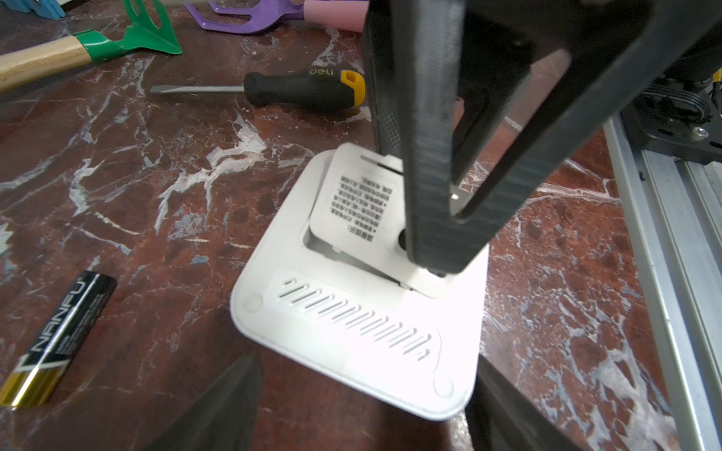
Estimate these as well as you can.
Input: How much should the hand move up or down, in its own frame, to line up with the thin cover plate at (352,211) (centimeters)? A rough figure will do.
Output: Go 5 centimeters up.
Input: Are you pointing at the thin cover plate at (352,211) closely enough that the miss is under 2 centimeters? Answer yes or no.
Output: no
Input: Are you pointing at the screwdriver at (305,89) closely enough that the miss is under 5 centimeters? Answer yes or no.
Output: no
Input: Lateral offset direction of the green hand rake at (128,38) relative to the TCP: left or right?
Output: The answer is left.
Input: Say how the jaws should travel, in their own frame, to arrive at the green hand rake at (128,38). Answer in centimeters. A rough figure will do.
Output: Move the gripper 20 centimeters left, 12 centimeters up and 20 centimeters forward.
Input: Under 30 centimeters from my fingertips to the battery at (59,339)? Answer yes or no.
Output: yes
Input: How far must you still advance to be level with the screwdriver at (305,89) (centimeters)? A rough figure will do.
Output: Roughly 14 centimeters.
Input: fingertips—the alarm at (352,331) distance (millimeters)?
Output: Around 22 millimeters to the alarm at (352,331).
